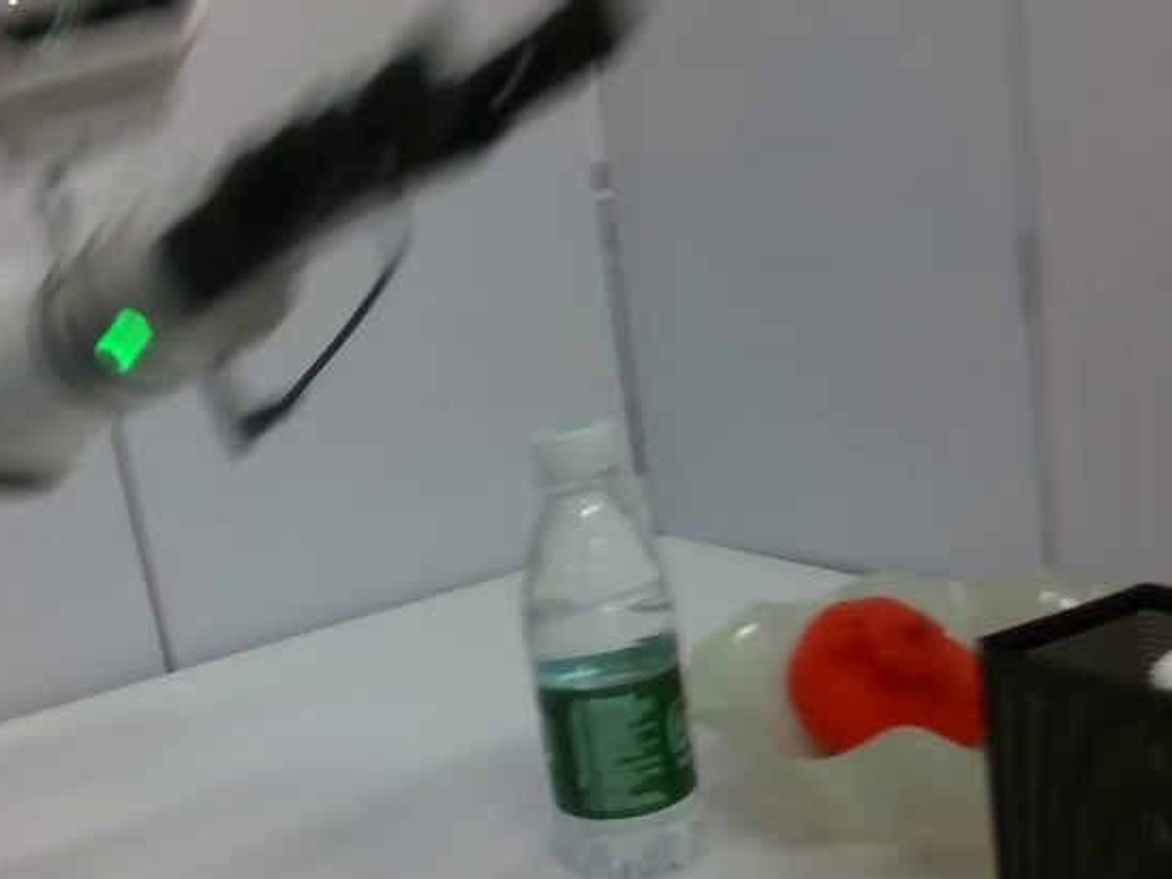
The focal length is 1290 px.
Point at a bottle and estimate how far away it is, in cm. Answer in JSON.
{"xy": [604, 651], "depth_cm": 48.7}
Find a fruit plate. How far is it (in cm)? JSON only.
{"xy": [912, 785], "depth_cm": 46.9}
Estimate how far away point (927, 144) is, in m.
0.735
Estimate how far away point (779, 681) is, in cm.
60.3
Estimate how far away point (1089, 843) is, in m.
0.365
